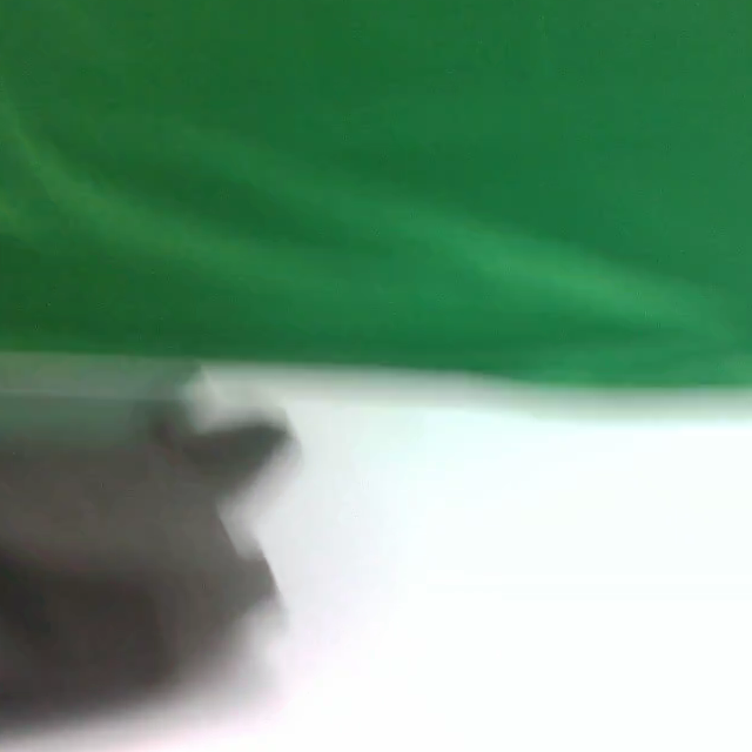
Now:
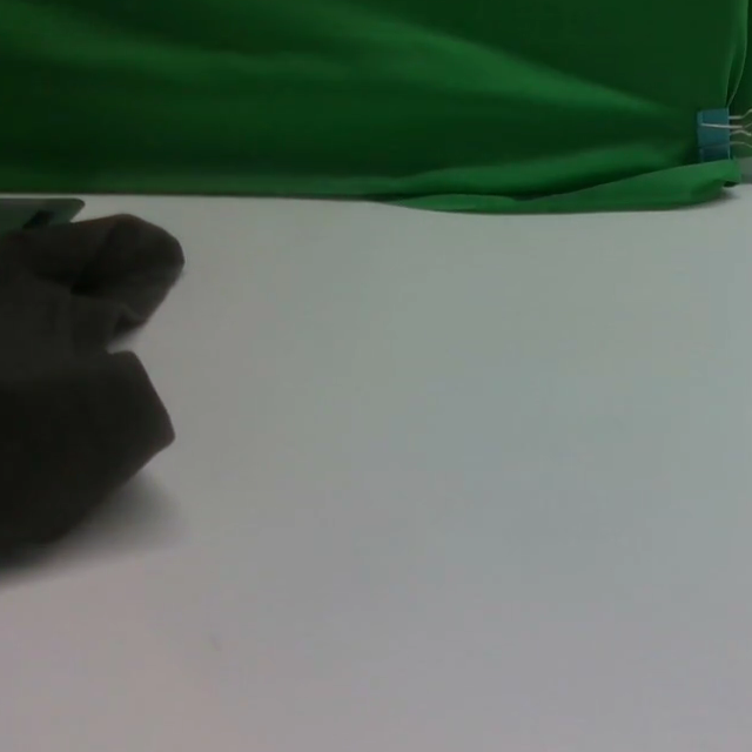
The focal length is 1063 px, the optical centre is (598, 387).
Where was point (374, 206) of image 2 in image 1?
[470, 384]
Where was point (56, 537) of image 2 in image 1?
[169, 700]
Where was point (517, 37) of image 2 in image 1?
[611, 237]
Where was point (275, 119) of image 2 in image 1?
[387, 303]
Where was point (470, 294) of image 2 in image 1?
[557, 475]
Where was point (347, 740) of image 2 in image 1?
out of view
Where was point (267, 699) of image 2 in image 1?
out of view
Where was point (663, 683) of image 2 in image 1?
out of view
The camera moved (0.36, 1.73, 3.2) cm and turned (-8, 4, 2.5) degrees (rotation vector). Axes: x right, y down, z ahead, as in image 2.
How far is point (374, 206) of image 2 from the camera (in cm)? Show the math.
In image 1: (470, 384)
Lens distortion: small
Without the rotation = (470, 384) rotated by (8, -4, -2.5) degrees = (389, 241)
Parallax in y = 241 - 206 = 35 px
Pixels from centre = 241 - 387 = -146 px
Depth = (focal length * move down - pixels from centre * move ahead) / parallax = (1063 * 1.73 - (-146) * 3.2) / 35 = (1838.99 - (-467.2)) / 35 = 2306.19 / 35 = 65.9 cm
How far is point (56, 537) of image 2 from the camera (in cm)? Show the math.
In image 1: (169, 700)
Lens distortion: small
Without the rotation = (169, 700) rotated by (8, -4, -2.5) degrees = (107, 571)
Parallax in x = 107 - 56 = 51 px
Pixels from centre = 107 - 598 = -491 px
Depth = (focal length * move right - pixels from centre * move ahead) / parallax = (1063 * 0.36 - (-491) * 3.2) / 51 = (382.68 - (-1571.2)) / 51 = 1953.88 / 51 = 38.3 cm
